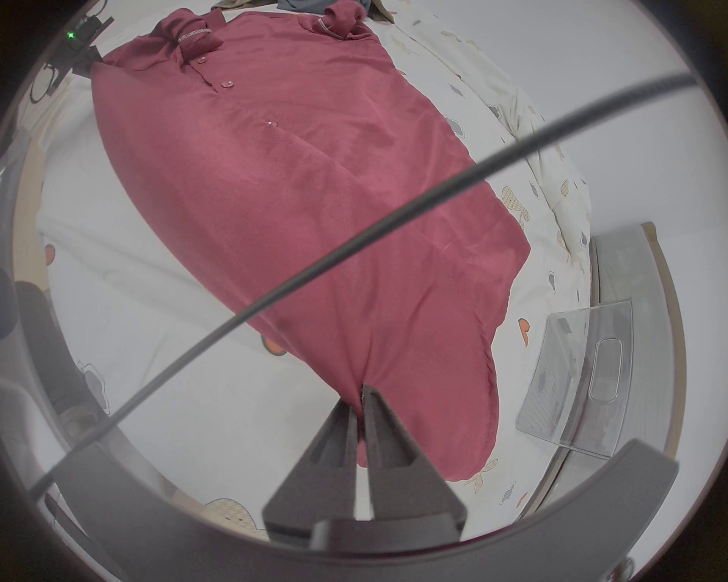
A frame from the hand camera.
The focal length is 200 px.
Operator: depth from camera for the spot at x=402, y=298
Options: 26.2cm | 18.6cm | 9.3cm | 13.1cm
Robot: 13.1cm
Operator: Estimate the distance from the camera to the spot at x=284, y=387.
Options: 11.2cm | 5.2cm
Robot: 11.2cm
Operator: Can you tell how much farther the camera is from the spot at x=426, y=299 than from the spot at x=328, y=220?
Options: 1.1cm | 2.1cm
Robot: 2.1cm
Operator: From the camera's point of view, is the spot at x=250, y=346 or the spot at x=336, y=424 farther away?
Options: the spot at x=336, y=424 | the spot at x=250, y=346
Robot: the spot at x=250, y=346
